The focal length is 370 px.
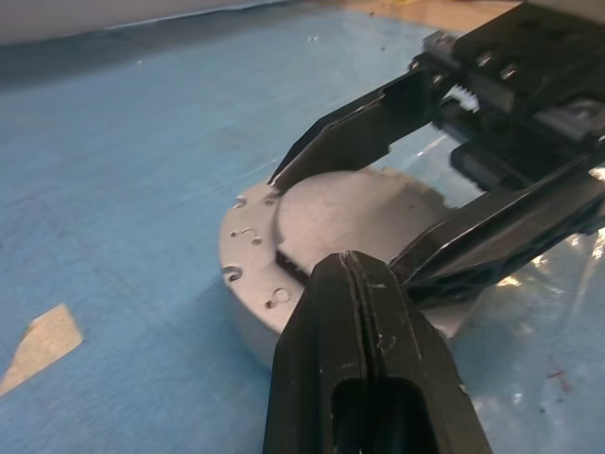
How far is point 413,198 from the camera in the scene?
13.2 cm

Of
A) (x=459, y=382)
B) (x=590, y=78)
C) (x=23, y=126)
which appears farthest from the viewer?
(x=23, y=126)

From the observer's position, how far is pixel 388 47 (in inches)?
17.62

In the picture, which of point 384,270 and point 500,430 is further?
point 500,430

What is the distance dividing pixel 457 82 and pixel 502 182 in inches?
1.55

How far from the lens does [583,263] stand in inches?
6.99

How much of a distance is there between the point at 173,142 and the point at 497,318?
22.6cm

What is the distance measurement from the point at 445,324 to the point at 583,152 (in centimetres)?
6.0

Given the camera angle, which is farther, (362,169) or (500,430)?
(362,169)

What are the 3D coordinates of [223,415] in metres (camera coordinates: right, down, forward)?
(-0.026, 0.062, 0.123)

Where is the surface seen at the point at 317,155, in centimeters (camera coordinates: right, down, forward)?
(0.5, -2.7, 14.2)

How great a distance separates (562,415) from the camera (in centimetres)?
12.4

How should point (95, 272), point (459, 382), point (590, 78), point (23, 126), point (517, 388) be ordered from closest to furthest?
point (459, 382)
point (590, 78)
point (517, 388)
point (95, 272)
point (23, 126)

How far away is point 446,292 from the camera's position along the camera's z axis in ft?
0.33

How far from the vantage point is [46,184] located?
0.734ft

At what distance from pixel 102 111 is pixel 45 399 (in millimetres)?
246

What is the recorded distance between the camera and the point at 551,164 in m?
0.11

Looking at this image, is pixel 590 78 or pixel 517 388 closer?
pixel 590 78

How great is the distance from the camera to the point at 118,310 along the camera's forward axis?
0.505 ft

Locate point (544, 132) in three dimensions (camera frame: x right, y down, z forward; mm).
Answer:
(70, -28, 109)

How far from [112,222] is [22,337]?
0.07 m

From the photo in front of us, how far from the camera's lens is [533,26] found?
0.383 ft

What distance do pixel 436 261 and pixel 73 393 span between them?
0.13m
